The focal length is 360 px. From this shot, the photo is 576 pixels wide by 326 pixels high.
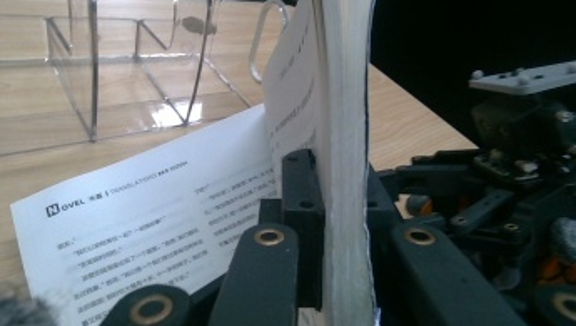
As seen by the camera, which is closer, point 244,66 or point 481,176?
point 481,176

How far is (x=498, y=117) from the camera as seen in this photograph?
224 mm

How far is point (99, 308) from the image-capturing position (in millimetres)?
188

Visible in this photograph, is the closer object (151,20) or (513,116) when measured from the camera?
(513,116)

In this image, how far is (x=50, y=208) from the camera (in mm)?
209

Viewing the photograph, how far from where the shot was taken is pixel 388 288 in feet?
0.24

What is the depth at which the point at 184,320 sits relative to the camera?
0.06 meters

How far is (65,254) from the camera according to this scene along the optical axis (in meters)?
0.20

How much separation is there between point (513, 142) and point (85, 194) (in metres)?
0.26

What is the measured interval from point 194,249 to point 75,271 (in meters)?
0.06

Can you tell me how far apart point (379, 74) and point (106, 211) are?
481mm

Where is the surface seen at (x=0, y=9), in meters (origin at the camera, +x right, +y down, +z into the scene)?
(-0.293, -0.157, 0.362)

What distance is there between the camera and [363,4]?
7.9 centimetres

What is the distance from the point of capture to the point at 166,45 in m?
0.41

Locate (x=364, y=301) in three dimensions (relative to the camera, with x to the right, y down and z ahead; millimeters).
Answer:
(16, 28, 74)

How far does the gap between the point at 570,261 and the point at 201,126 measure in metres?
0.29

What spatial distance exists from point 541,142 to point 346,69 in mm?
185

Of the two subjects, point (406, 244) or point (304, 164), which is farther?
point (304, 164)

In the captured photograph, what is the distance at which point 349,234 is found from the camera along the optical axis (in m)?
0.08

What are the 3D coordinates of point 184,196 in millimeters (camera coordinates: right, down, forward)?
(-63, 20, 219)

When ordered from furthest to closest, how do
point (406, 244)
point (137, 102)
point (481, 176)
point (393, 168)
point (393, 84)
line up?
point (393, 84) → point (393, 168) → point (137, 102) → point (481, 176) → point (406, 244)

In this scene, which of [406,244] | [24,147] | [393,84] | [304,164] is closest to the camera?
[406,244]

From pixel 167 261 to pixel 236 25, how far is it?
41.3 cm
